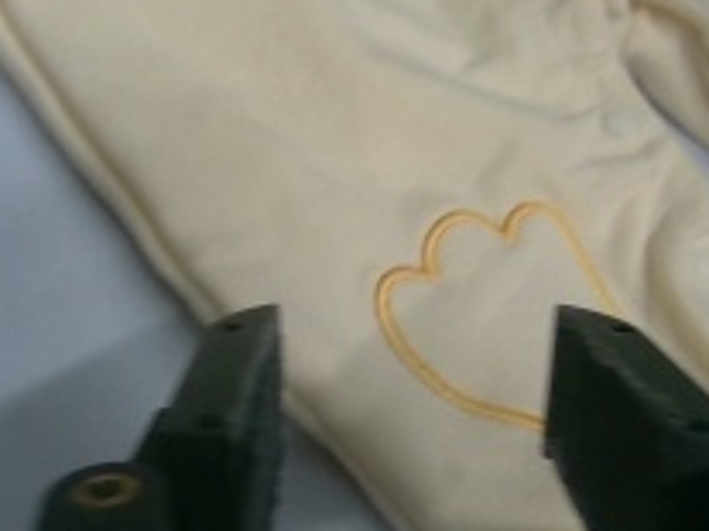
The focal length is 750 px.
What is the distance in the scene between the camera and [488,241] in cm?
16.9

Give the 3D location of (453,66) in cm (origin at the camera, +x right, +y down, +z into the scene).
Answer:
(2.5, -5.0, 19.1)

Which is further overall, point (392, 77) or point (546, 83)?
point (546, 83)

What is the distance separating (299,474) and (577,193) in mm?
101

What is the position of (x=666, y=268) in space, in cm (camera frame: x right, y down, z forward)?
(7.7, 0.1, 18.3)

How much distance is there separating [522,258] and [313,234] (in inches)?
1.96

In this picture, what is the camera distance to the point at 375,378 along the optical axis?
0.464 feet

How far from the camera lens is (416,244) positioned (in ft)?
0.530

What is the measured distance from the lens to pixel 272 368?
0.314ft

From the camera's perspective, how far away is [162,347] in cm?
13.8

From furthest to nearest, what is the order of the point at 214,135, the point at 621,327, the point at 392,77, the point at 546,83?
the point at 546,83 → the point at 392,77 → the point at 214,135 → the point at 621,327

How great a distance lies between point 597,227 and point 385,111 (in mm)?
60

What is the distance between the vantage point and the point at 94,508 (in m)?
0.064

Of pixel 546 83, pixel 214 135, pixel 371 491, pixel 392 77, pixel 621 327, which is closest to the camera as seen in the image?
pixel 621 327

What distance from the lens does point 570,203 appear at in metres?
0.186

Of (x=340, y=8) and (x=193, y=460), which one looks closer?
(x=193, y=460)

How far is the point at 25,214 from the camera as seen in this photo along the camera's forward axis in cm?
14.0

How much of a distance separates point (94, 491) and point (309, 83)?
12.0 centimetres

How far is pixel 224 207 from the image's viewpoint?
5.88 inches

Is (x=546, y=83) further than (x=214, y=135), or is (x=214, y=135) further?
(x=546, y=83)

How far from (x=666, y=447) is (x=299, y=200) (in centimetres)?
10.0

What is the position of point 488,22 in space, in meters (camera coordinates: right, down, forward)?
(0.036, -0.065, 0.206)

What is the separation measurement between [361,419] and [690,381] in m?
0.068
